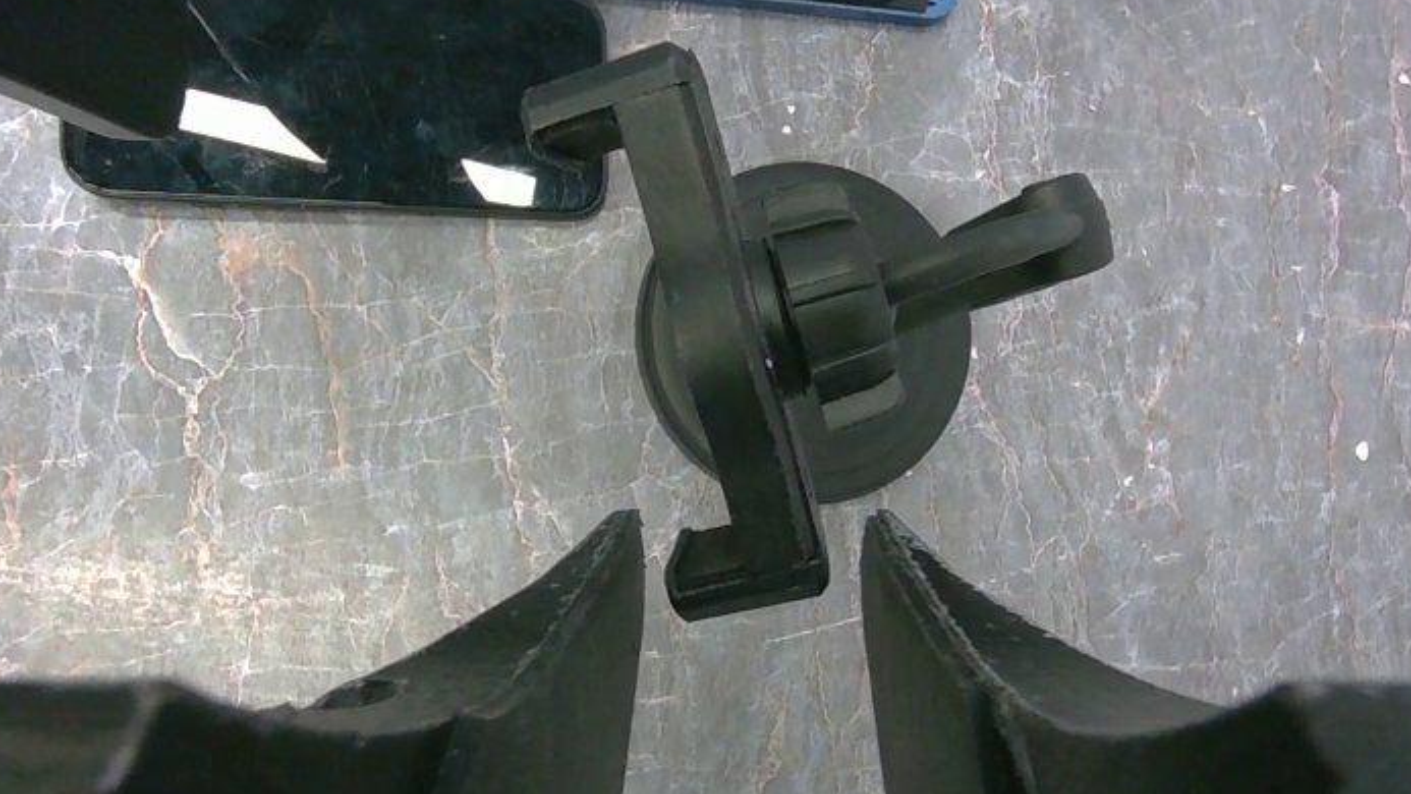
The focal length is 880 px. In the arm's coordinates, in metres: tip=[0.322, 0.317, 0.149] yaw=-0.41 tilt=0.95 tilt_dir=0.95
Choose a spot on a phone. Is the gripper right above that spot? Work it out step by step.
Phone: pixel (367, 68)
Going straight down, the gripper lands at: (751, 525)
Gap right in the picture ≈ -0.080 m
Gap up in the picture ≈ 0.127 m
Picture right, in the arm's axes = (cos(yaw), sin(yaw)) = (cos(-0.41), sin(-0.41)) = (0.917, -0.399)
Picture up, in the arm's axes = (-sin(yaw), cos(yaw)) = (0.399, 0.917)
Move = gap right × picture right + gap up × picture up = -0.080 × (0.917, -0.399) + 0.127 × (0.399, 0.917) = (-0.023, 0.148) m
Goal = tip + move = (0.322, 0.317) + (-0.023, 0.148) = (0.299, 0.465) m
Distance to move = √((-0.023)² + 0.148²) = 0.150 m
Lined up (within 0.02 m)? 0.150 ≥ 0.02, so no
